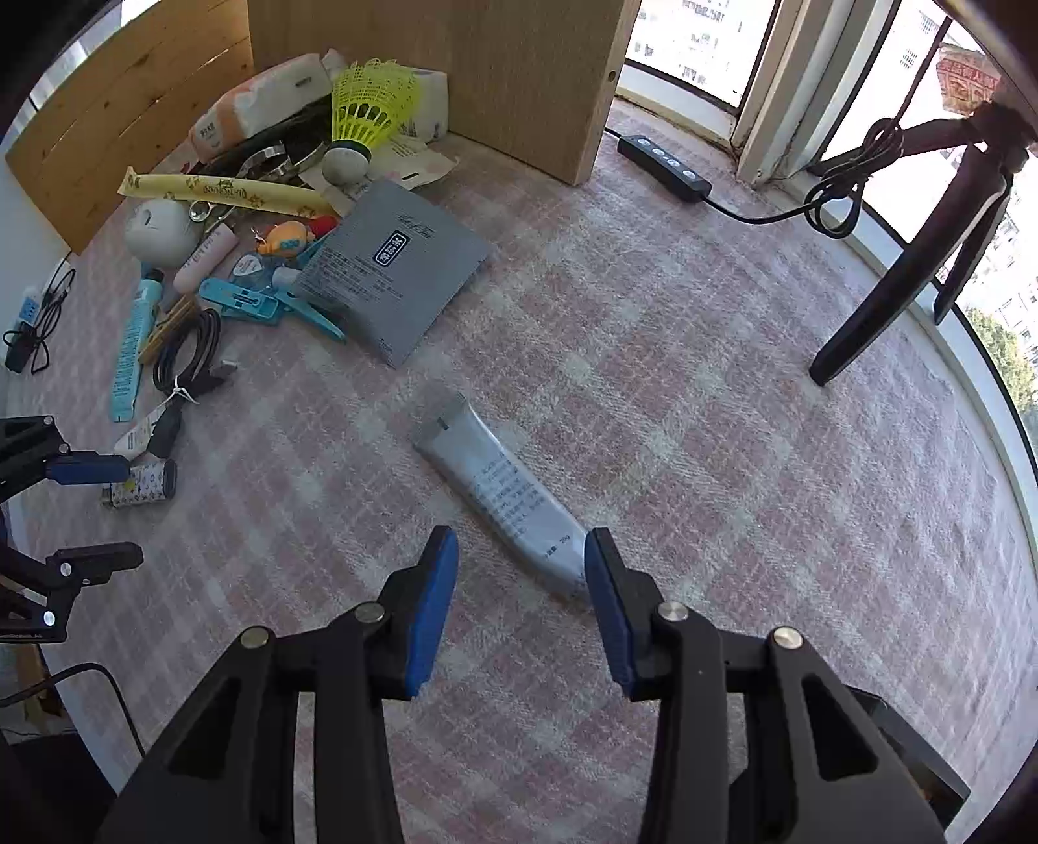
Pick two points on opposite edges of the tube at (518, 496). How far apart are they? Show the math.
Real size ≈ 2.4 cm
Edges: (489, 524), (537, 479)
Size in pixels = √((537 − 489)² + (524 − 479)²) = 66 px
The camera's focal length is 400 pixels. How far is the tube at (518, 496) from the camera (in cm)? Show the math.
Distance from the camera = focal length × real size ÷ size in pixels = 400 × 2.4 ÷ 66 = 14.5 cm
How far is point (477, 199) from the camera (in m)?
0.196
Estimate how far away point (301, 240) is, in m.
0.169
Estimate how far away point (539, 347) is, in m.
0.169
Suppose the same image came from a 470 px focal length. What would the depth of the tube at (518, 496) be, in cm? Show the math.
Distance from the camera = focal length × real size ÷ size in pixels = 470 × 2.4 ÷ 66 = 17.1 cm
